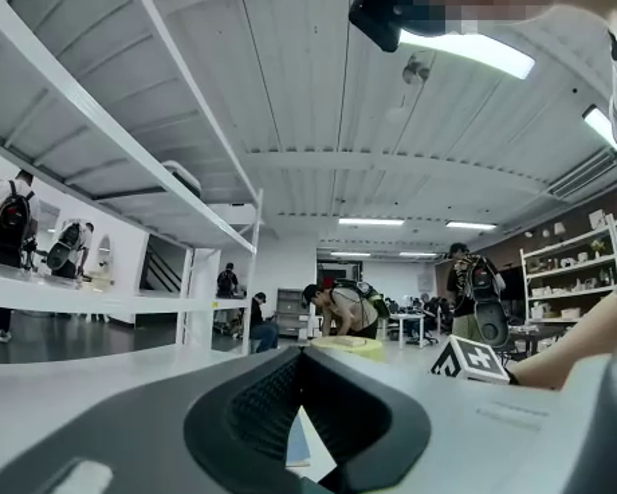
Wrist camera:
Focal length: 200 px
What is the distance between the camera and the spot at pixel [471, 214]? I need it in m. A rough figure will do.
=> 3.61 m or so.
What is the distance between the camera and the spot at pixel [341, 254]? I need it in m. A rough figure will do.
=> 4.99 m or so.
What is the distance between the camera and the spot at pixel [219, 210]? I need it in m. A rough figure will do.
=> 4.22 m or so.
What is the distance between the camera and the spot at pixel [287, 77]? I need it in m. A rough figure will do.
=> 1.46 m or so.
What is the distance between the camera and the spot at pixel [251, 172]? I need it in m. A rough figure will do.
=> 2.80 m or so.
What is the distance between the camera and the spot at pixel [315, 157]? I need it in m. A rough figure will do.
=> 2.40 m or so.
